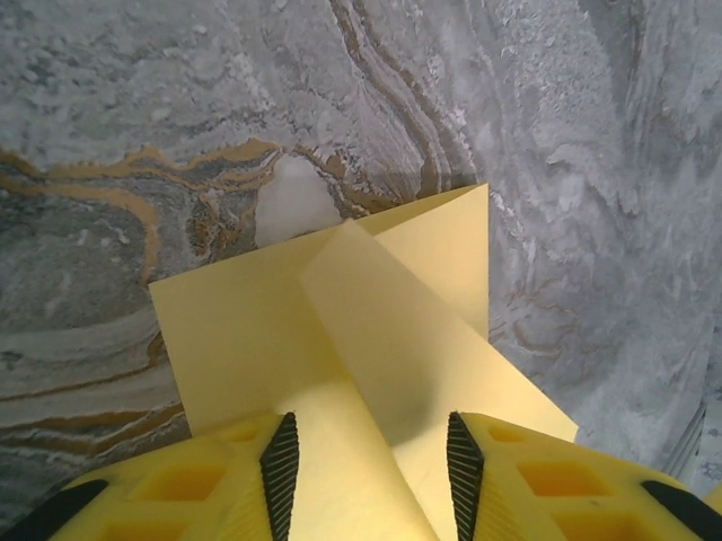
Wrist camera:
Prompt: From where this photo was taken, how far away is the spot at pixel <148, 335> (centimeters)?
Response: Looks like 7.3 cm.

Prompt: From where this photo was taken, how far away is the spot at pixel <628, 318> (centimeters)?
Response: Somewhere near 26.8 cm.

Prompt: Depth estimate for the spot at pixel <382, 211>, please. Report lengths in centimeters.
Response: 10.6 cm, roughly.

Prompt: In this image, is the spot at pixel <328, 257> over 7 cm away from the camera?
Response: Yes.

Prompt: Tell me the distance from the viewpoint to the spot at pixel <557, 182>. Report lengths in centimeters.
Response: Roughly 16.9 cm from the viewpoint.

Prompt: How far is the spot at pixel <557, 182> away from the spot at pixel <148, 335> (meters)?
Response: About 0.152 m, straight-line.

